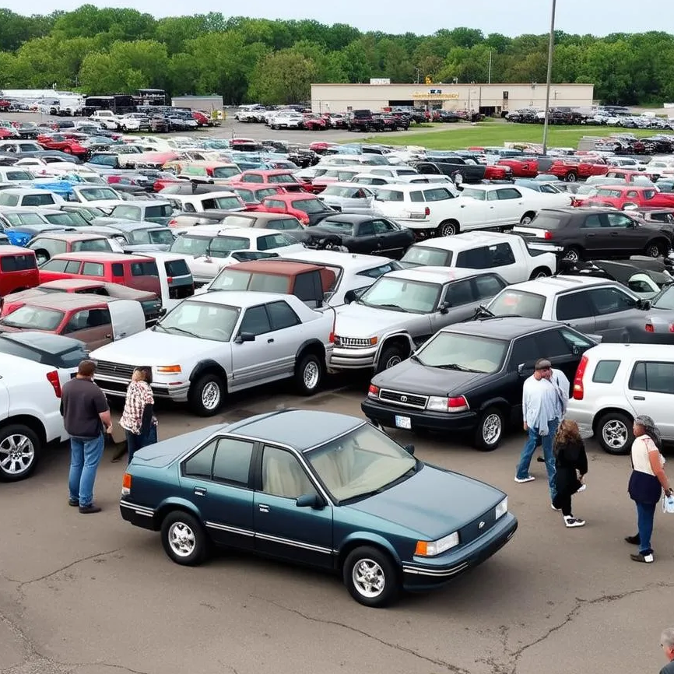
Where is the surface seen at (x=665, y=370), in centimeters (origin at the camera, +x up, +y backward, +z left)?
(-42, -1350, -416)

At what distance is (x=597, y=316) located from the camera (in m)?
17.5

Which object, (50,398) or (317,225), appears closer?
(50,398)

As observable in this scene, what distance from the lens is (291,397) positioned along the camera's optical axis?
16.8 metres

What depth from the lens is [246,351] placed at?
15669 millimetres

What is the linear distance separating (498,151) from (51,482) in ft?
167

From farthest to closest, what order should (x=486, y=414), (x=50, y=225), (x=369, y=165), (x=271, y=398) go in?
(x=369, y=165)
(x=50, y=225)
(x=271, y=398)
(x=486, y=414)

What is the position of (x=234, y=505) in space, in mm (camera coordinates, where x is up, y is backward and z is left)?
(-1519, -9681, 923)

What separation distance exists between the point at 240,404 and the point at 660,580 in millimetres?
7864

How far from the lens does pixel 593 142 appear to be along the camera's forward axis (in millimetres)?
77481

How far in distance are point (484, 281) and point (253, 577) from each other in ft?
32.8

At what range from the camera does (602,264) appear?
23203mm

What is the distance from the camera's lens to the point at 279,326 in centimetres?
1636

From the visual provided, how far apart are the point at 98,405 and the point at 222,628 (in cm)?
353

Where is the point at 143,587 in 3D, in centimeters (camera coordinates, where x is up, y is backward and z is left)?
(-225, -963, 173)

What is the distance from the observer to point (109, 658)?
27.2 feet

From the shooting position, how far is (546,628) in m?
8.82

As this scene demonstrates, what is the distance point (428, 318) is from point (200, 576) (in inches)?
335

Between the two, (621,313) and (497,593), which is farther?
(621,313)

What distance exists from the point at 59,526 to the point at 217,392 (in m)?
4.51

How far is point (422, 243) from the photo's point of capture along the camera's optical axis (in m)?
21.8

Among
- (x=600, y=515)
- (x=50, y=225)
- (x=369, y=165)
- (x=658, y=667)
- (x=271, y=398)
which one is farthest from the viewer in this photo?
(x=369, y=165)

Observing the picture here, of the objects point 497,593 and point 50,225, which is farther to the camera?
point 50,225
